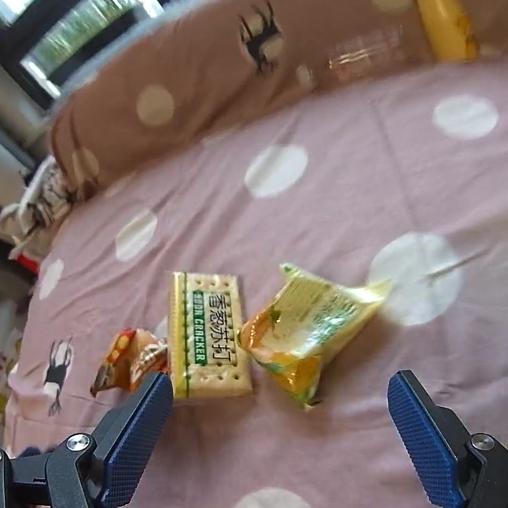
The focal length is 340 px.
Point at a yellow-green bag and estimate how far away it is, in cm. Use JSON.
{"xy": [312, 326], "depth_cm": 20.3}
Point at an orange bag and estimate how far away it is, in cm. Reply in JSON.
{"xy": [130, 359], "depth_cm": 23.1}
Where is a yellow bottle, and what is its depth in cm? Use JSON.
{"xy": [444, 23], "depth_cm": 28.9}
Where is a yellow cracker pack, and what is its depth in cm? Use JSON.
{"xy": [209, 334], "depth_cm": 23.4}
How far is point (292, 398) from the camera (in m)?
0.212
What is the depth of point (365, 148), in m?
0.295
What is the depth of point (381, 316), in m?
0.213
